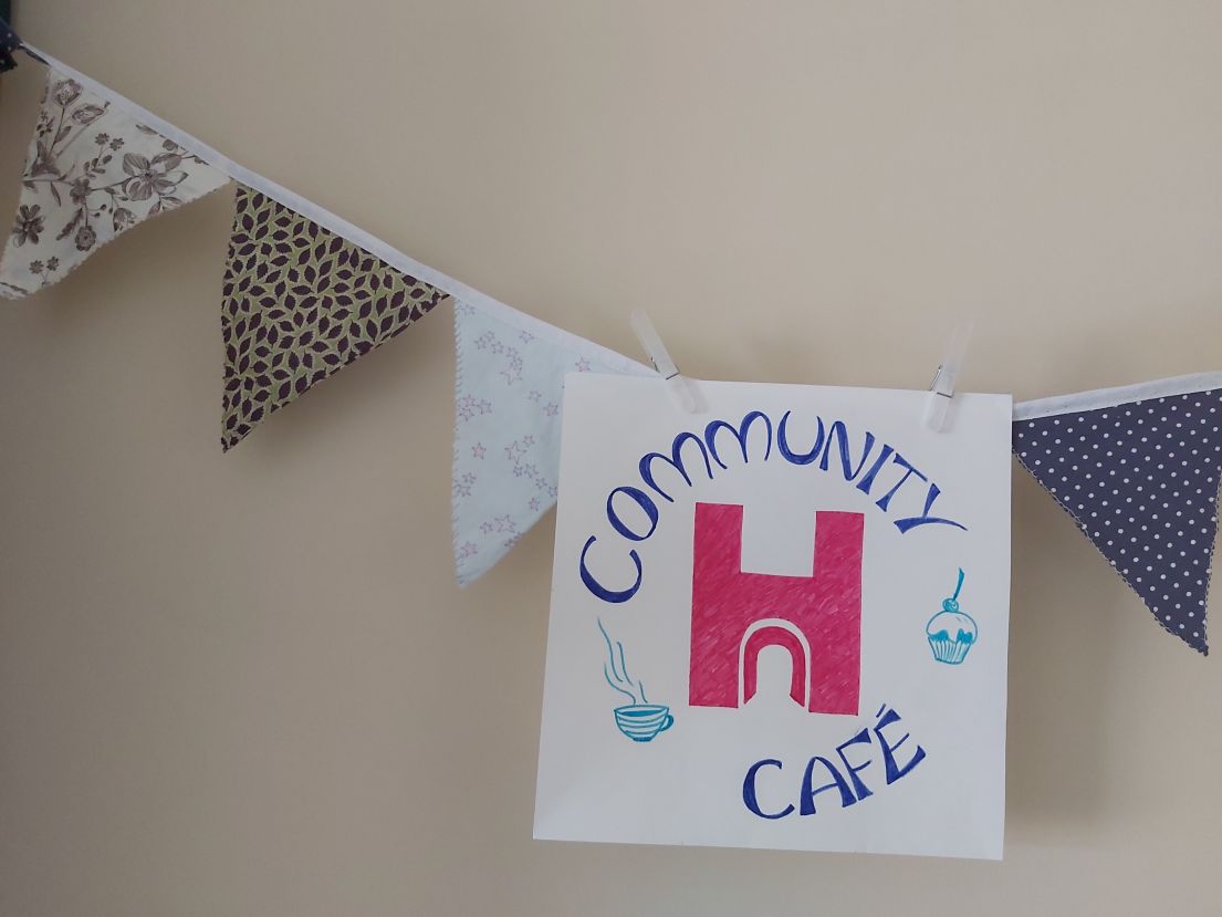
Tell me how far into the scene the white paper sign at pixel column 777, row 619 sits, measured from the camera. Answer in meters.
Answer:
0.886 m
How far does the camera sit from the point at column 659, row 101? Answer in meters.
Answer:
0.969 m
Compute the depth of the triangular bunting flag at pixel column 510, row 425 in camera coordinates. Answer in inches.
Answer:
35.8 in
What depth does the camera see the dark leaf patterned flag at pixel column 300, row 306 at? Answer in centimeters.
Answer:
91.5 cm
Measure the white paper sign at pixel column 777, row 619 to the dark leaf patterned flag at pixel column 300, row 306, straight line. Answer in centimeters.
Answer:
35.2 cm
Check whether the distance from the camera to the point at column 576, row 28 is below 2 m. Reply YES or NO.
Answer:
YES
